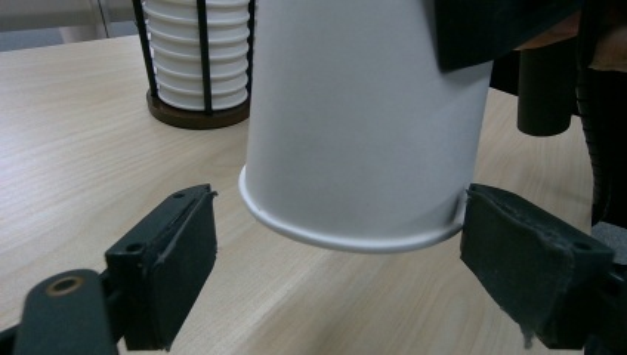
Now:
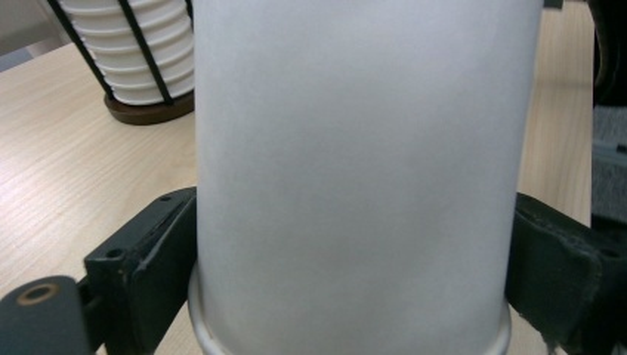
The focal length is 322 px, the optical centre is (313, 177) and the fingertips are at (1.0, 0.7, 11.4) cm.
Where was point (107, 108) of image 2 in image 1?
[147, 103]
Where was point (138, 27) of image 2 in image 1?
[206, 41]
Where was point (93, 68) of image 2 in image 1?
[148, 65]
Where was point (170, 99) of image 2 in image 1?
[211, 111]
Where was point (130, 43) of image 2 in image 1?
[193, 53]
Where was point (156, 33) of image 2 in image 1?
[219, 49]
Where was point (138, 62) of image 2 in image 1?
[193, 71]
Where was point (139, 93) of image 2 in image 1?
[183, 98]
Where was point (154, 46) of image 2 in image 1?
[214, 60]
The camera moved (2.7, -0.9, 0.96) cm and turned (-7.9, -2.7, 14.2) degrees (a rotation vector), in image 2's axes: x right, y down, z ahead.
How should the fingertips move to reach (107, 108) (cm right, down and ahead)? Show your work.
Match in image 1: (147, 103)
Lens distortion: small
With the camera's turn undone = (147, 103) rotated by (7.9, 2.7, -14.2) degrees = (142, 100)
Shift in x = 142 - 107 = 35 px
Pixels from centre = 142 - 313 = -171 px
Depth = (focal length × move right - pixels from centre × move ahead) / shift = (322 × 2.7 - (-171) × 0.96) / 35 = (869.4 - (-164.16)) / 35 = 1033.56 / 35 = 29.5 cm
Right of the camera ≈ -19.2 cm
Down from the camera ≈ -6.3 cm
From the fingertips = (right, down, depth) - fingertips = (-19.2, -6.3, 29.5) - (1.0, 0.7, 11.4) = (-20.2, -7.0, 18.1) cm
If I closed now, would that point be between the fingertips? no
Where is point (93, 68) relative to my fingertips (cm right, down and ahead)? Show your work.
Match in image 1: (148, 65)
Lens distortion: small
With the camera's turn undone = (148, 65) rotated by (7.9, 2.7, -14.2) degrees = (131, 61)
Shift in x = 131 - 93 = 38 px
Pixels from centre = 131 - 313 = -182 px
Depth = (focal length × move right - pixels from centre × move ahead) / shift = (322 × 2.7 - (-182) × 0.96) / 38 = (869.4 - (-174.72)) / 38 = 1044.12 / 38 = 27.5 cm
Right of the camera ≈ -19.0 cm
Down from the camera ≈ -9.4 cm
From the fingertips = (right, down, depth) - fingertips = (-19.0, -9.4, 27.5) - (1.0, 0.7, 11.4) = (-20.0, -10.1, 16.1) cm
If I closed now, would that point be between the fingertips? no
